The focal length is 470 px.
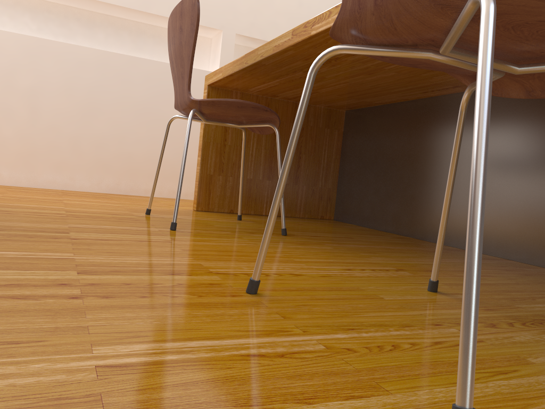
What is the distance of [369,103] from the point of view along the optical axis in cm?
212

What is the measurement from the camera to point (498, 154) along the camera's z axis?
5.05 ft

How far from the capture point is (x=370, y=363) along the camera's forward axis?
476 mm

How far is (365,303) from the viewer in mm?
726

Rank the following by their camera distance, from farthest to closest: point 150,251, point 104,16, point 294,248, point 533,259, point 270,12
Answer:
point 270,12 > point 104,16 > point 533,259 > point 294,248 > point 150,251

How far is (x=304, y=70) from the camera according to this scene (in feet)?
5.31

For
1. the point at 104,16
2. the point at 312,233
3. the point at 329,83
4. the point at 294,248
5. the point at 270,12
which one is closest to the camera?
the point at 294,248

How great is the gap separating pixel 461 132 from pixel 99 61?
2.33m

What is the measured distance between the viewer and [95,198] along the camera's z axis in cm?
224

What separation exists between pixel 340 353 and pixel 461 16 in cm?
36

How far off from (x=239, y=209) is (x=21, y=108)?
4.71ft

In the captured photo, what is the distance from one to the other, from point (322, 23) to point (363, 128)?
1098 mm

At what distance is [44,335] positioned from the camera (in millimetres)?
463

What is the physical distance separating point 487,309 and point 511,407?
0.39 m

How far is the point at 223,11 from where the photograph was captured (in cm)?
288

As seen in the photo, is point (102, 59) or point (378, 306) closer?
point (378, 306)

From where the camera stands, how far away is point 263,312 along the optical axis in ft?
2.04

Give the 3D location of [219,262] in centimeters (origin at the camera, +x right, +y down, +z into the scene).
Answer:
(-11, 12, 94)

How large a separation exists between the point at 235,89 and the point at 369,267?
1.28 meters

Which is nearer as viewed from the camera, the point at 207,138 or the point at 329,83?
the point at 329,83

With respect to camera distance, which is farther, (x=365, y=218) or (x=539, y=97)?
(x=365, y=218)

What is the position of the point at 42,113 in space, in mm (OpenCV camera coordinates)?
(-1231, -485, 2524)

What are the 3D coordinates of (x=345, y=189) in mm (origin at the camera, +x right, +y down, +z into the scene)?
(361, -72, 2330)
